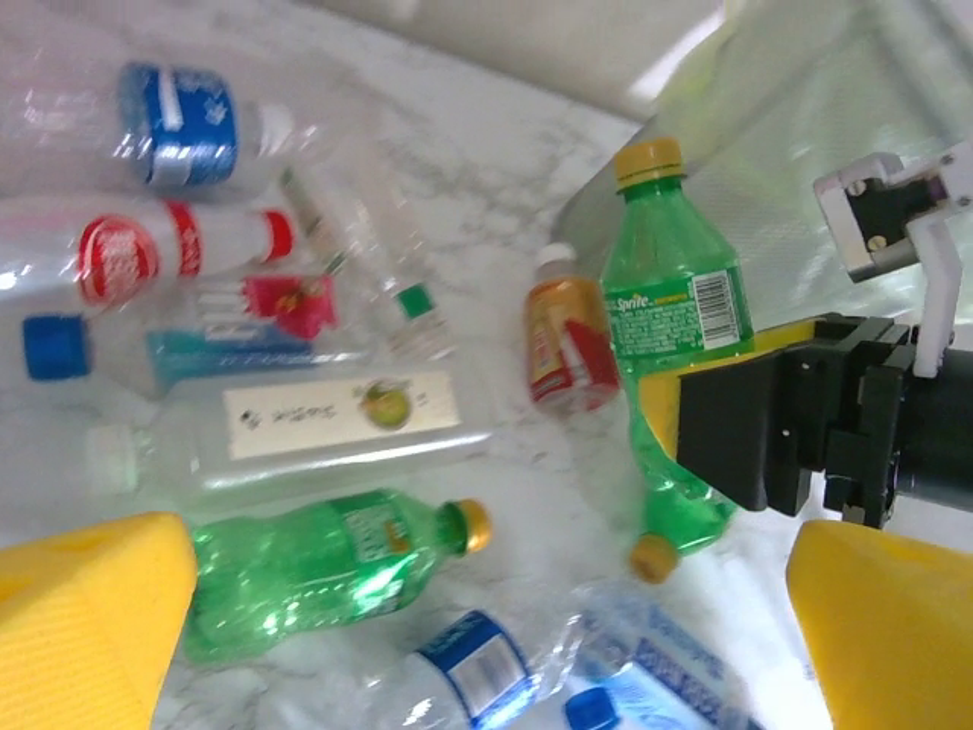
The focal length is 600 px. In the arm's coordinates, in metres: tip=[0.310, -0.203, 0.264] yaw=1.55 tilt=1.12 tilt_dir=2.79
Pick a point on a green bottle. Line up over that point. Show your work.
Green bottle: pixel (350, 558)
Going straight down, the gripper lands at: (217, 629)
Offset right in the image ~ 0.048 m
Offset up in the image ~ 0.032 m
Image right, in the arm's axes = (cos(yaw), sin(yaw)) = (cos(1.55), sin(1.55)) = (0.021, 1.000)
Image up, in the arm's axes = (-sin(yaw), cos(yaw)) = (-1.000, 0.021)
Move = offset right * image right + offset up * image up = 0.048 * (0.021, 1.000) + 0.032 * (-1.000, 0.021) = (-0.031, 0.049) m
Target = tip + move = (0.310, -0.203) + (-0.031, 0.049) = (0.279, -0.154) m
Length of the move = sqrt((-0.031)**2 + 0.049**2) = 0.058 m
Lined up already (within 0.02 m)? 0.058 >= 0.02, so no
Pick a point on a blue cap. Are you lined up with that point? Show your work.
Blue cap: pixel (55, 341)
Going straight down, the gripper lands at: (217, 629)
Offset right in the image ~ -0.092 m
Offset up in the image ~ 0.110 m
Image right, in the arm's axes = (cos(yaw), sin(yaw)) = (cos(1.55), sin(1.55)) = (0.021, 1.000)
Image up, in the arm's axes = (-sin(yaw), cos(yaw)) = (-1.000, 0.021)
Move = offset right * image right + offset up * image up = -0.092 * (0.021, 1.000) + 0.110 * (-1.000, 0.021) = (-0.112, -0.090) m
Target = tip + move = (0.310, -0.203) + (-0.112, -0.090) = (0.198, -0.293) m
Length of the move = sqrt((-0.112)**2 + (-0.090)**2) = 0.144 m
Lined up (within 0.02 m)? 0.144 >= 0.02, so no
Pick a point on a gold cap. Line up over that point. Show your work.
Gold cap: pixel (646, 160)
Going straight down, the gripper lands at: (217, 629)
Offset right in the image ~ 0.102 m
Offset up in the image ~ 0.182 m
Image right, in the arm's axes = (cos(yaw), sin(yaw)) = (cos(1.55), sin(1.55)) = (0.021, 1.000)
Image up, in the arm's axes = (-sin(yaw), cos(yaw)) = (-1.000, 0.021)
Move = offset right * image right + offset up * image up = 0.102 * (0.021, 1.000) + 0.182 * (-1.000, 0.021) = (-0.180, 0.106) m
Target = tip + move = (0.310, -0.203) + (-0.180, 0.106) = (0.130, -0.097) m
Length of the move = sqrt((-0.180)**2 + 0.106**2) = 0.209 m
Lined up already (within 0.02 m)? 0.209 >= 0.02, so no
